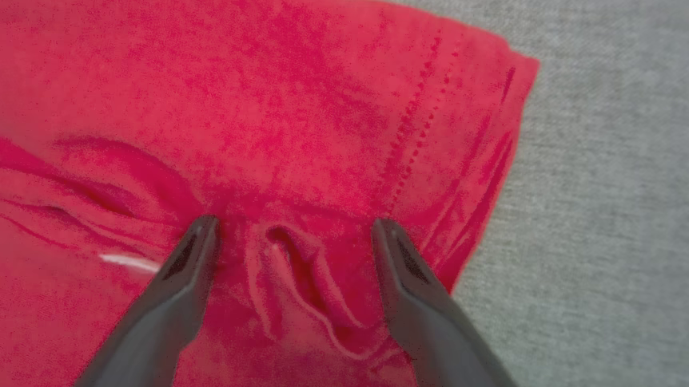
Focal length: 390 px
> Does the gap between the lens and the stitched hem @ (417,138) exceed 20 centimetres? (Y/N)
N
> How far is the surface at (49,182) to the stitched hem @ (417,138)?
About 10.5 centimetres
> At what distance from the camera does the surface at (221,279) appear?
About 10.3 centimetres
